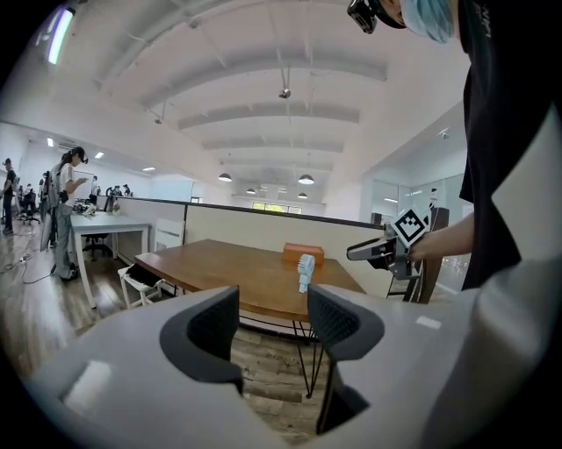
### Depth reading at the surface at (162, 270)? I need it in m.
0.39 m

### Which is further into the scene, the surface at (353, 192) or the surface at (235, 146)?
the surface at (235, 146)

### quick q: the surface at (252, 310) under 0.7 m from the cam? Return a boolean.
true

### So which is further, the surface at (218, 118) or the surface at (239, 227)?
the surface at (218, 118)

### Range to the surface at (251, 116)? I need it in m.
2.98 m

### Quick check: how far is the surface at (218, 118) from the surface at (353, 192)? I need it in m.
4.55 m

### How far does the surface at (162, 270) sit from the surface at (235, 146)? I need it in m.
5.26 m

